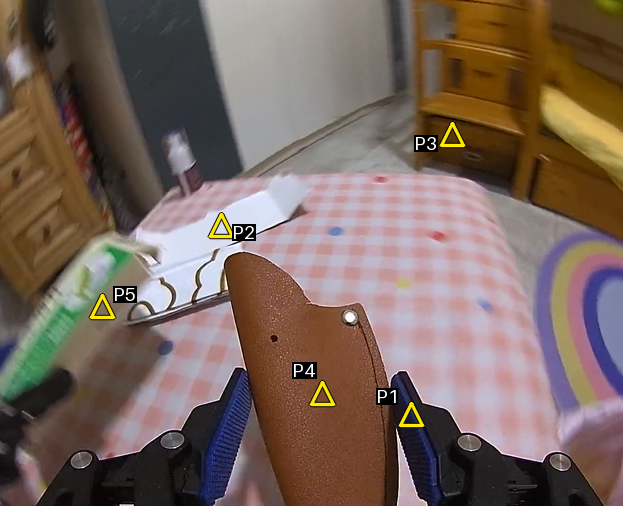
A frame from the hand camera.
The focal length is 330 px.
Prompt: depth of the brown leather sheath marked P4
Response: It's about 11.1 cm away.

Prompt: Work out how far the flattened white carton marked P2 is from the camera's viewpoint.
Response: 36.2 cm or so.

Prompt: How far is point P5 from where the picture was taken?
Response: Maybe 15.4 cm.

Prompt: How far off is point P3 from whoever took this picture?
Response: 120.8 cm or so.

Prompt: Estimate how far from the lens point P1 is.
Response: About 8.7 cm.

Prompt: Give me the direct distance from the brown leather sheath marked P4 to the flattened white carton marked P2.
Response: ~28.5 cm

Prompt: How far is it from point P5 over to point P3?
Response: My estimate is 137.4 cm.

